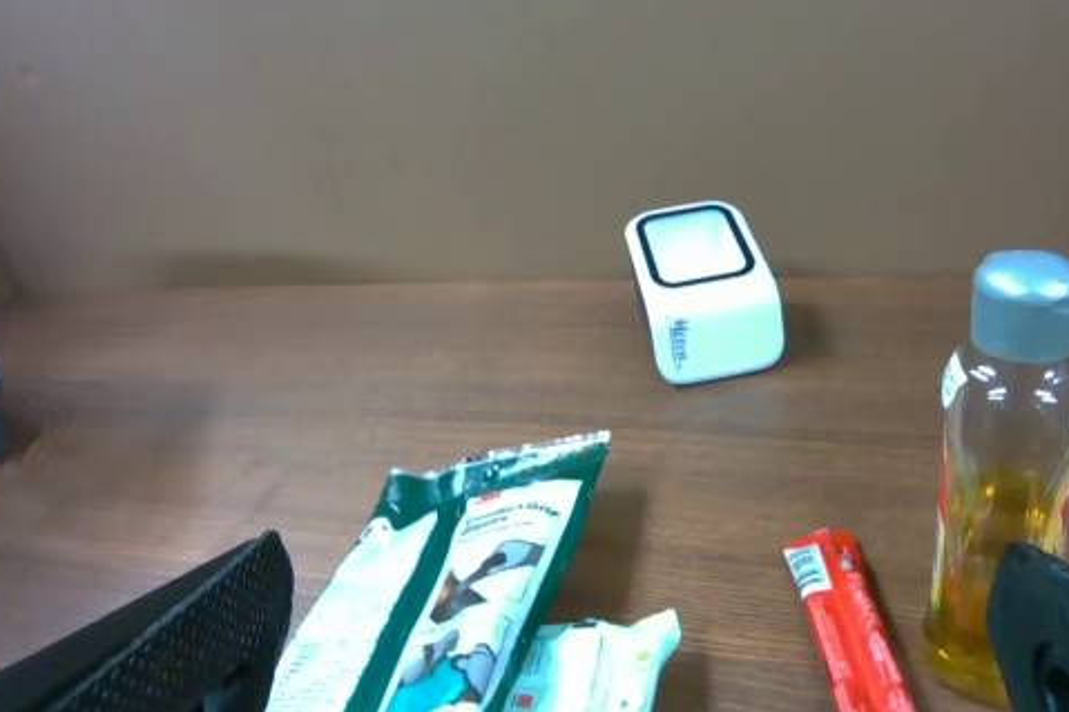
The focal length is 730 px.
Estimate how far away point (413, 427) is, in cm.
48.6
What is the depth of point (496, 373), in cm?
53.8
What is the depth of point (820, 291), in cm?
59.2
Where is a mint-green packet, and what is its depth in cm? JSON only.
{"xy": [411, 639], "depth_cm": 29.3}
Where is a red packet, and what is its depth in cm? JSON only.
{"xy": [822, 556], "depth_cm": 32.1}
